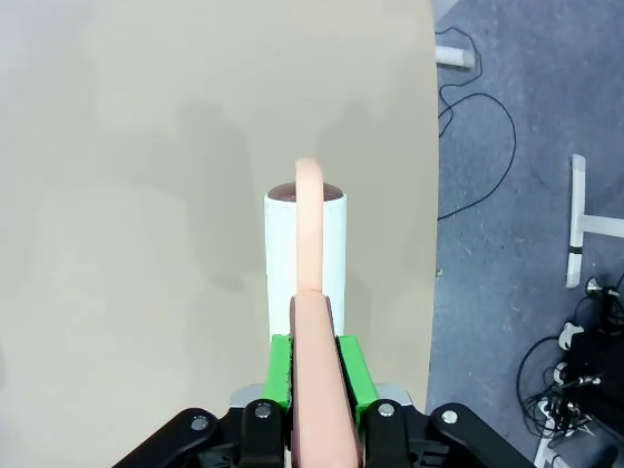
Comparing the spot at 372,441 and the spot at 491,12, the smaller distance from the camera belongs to the spot at 372,441.
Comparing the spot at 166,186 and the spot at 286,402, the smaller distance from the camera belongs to the spot at 286,402.
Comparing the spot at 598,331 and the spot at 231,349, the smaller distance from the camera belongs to the spot at 231,349.
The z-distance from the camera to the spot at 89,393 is 0.332 metres.
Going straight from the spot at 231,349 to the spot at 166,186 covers 0.150 metres.
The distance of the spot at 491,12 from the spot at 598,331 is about 1.252 metres.
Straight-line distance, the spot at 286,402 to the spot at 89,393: 0.331 metres.
